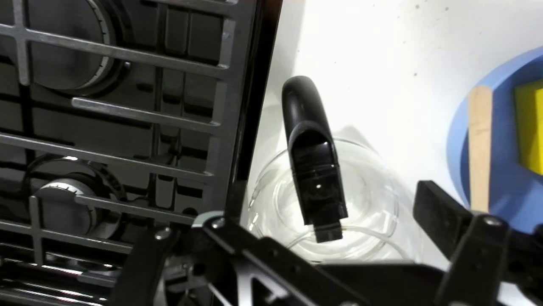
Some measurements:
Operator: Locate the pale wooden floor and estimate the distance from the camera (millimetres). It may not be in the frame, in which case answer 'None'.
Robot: None
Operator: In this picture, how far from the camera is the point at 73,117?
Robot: 351 mm.
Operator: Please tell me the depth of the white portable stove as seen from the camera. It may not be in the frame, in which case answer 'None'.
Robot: None
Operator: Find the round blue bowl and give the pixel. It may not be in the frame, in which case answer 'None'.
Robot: 459,132
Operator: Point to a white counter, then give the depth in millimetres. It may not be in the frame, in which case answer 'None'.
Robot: 360,84, 302 mm
